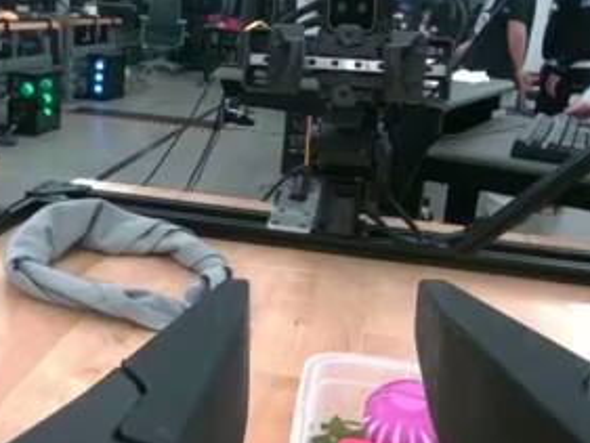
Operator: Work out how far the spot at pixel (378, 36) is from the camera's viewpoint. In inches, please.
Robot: 23.8 inches or so.
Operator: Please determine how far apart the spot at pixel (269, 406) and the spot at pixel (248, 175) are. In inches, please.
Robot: The distance is about 115.4 inches.
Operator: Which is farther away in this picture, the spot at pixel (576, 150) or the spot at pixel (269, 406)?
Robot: The more distant is the spot at pixel (576, 150).
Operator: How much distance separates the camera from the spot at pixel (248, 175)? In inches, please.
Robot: Around 132.7 inches.
